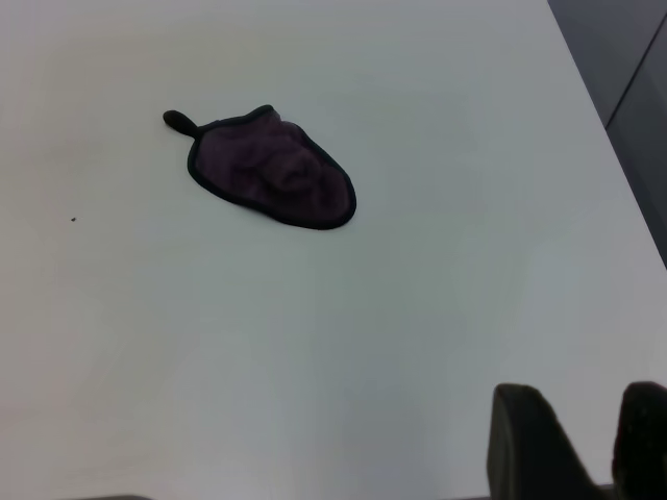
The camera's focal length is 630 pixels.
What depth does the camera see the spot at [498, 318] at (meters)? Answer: 0.536 m.
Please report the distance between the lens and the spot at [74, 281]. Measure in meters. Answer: 0.543 m.
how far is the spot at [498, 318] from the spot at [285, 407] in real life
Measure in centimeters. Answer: 19.4 cm.
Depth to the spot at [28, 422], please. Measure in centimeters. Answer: 47.6 cm.
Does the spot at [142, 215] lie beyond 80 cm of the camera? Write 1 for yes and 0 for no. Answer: 0
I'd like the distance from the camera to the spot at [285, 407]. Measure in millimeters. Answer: 488 mm.
